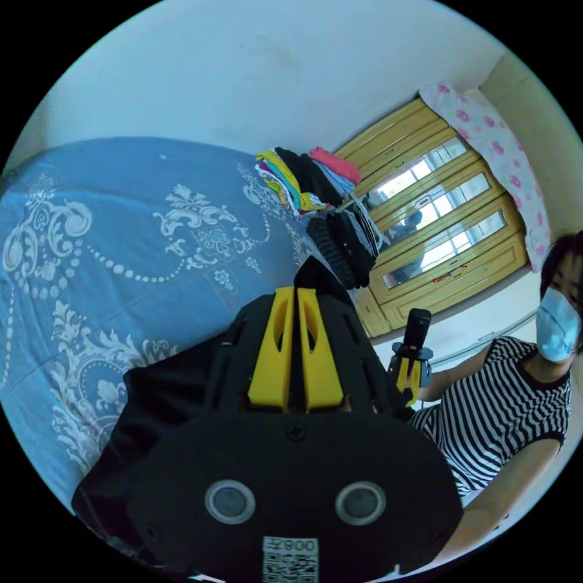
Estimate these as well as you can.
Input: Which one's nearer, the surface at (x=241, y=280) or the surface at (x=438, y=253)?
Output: surface at (x=241, y=280)
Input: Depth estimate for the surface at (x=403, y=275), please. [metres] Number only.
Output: 1.82
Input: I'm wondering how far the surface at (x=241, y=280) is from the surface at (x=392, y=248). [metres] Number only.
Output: 1.79
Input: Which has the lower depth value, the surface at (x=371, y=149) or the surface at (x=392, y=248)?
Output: surface at (x=371, y=149)
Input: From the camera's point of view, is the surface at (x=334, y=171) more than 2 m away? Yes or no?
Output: No
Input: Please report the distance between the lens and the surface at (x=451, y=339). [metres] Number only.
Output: 1.69
